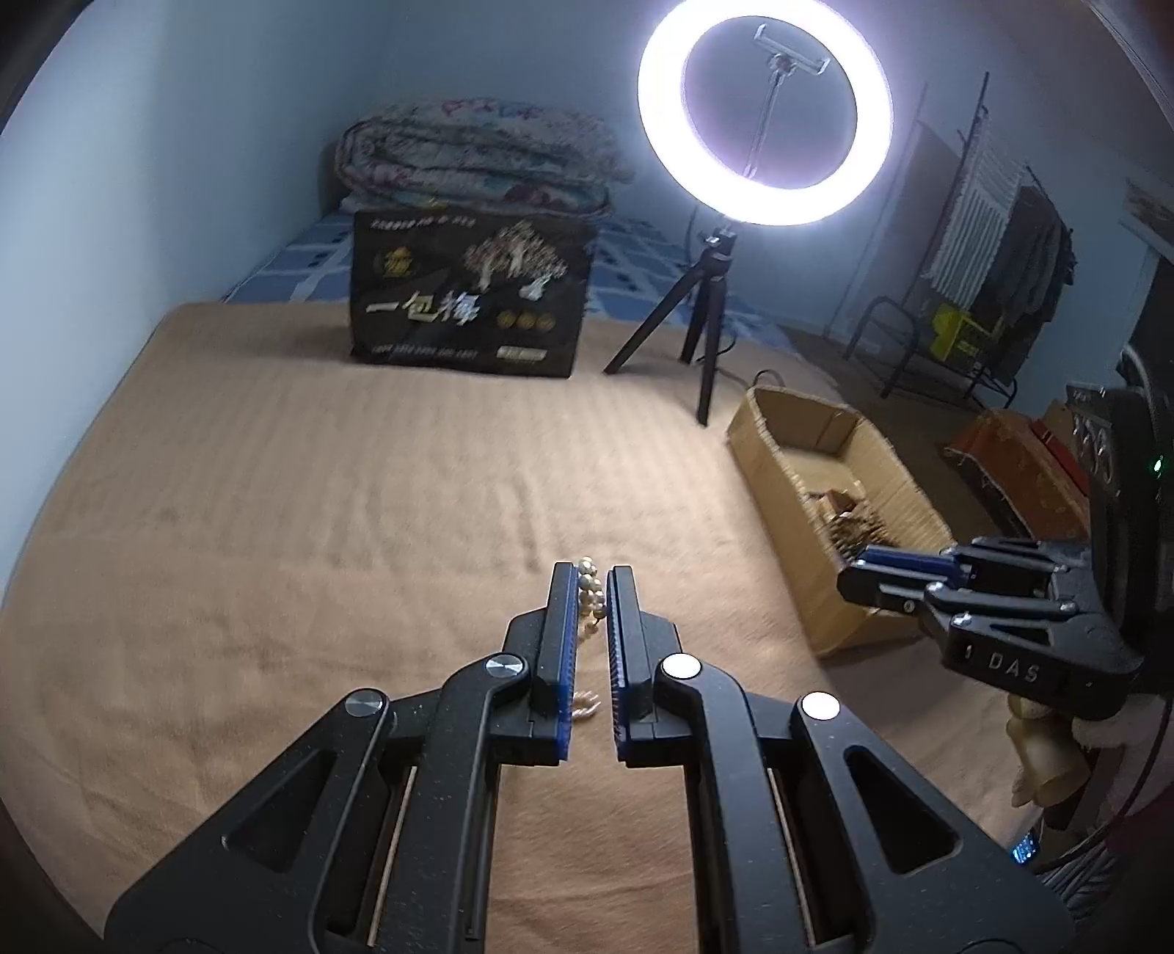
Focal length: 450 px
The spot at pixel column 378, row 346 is 1.9 cm above the bed.
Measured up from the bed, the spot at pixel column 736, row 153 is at 27.4 cm.
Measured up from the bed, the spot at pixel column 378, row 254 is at 11.1 cm.
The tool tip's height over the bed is 13.1 cm.
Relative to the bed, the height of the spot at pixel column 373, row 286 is 8.0 cm.
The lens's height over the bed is 23.9 cm.
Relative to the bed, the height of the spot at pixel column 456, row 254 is 11.3 cm.
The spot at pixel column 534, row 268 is 10.8 cm above the bed.
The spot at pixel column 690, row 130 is 28.0 cm above the bed.
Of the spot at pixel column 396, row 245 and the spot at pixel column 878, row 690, the spot at pixel column 396, row 245 is higher.
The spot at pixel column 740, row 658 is 0.0 cm above the bed.
